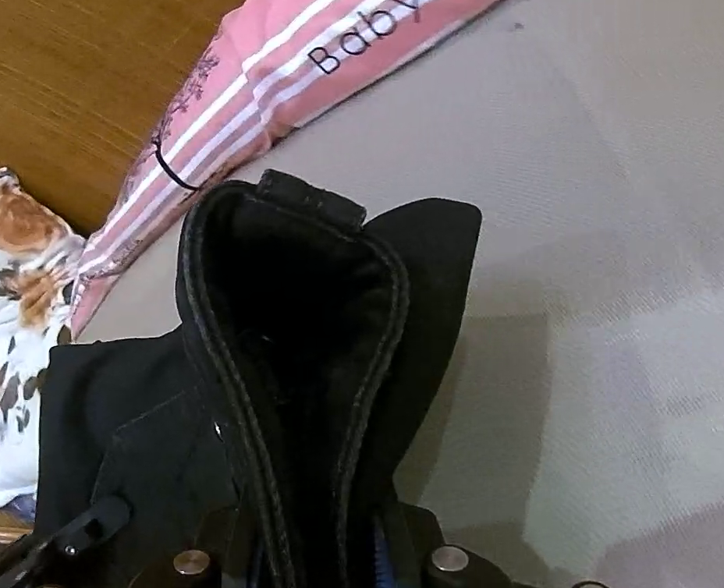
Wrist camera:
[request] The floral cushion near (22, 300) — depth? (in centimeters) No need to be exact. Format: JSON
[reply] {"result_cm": 75}
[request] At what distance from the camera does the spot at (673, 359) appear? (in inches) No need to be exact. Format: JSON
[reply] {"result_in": 6}
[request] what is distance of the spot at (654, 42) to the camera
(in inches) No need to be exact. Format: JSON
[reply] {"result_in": 7}
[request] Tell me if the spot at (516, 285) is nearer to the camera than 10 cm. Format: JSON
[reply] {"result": false}
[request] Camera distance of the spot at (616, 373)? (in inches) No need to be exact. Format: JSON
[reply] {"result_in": 6}
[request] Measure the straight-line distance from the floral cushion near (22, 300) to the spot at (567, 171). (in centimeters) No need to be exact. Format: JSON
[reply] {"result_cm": 92}
